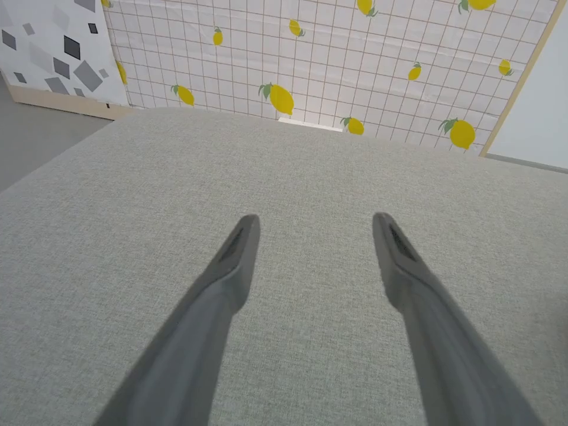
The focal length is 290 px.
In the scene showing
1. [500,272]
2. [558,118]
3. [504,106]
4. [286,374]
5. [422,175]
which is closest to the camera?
[286,374]

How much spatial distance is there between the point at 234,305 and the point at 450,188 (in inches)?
13.05

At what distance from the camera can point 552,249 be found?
10.35 inches

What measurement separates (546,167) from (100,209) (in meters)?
1.424

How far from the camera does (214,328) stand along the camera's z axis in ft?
0.242

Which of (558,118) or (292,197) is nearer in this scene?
(292,197)

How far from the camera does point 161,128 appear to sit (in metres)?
0.417

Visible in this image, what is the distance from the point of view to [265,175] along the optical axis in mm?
329

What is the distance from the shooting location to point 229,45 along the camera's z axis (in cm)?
85.9

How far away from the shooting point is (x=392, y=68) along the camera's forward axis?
0.789 m

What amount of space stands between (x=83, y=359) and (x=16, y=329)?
5.6 cm

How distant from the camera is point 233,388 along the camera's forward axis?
18.0 centimetres

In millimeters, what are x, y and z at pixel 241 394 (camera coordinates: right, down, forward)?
(-26, 110, 178)

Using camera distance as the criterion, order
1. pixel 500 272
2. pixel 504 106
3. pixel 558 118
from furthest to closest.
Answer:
pixel 558 118
pixel 504 106
pixel 500 272

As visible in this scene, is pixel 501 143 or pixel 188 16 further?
pixel 501 143

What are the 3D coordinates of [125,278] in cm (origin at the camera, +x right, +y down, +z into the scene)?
(-12.1, 5.0, 23.0)

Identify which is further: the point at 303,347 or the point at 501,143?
the point at 501,143

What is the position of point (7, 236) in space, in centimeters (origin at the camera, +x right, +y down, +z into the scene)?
(-24.0, 2.0, 25.8)

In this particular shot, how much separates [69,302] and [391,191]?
0.308 m

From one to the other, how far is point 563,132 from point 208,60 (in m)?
1.267

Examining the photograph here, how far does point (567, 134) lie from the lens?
3.054ft

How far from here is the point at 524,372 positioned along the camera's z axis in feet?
0.600

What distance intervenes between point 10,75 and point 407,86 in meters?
1.467
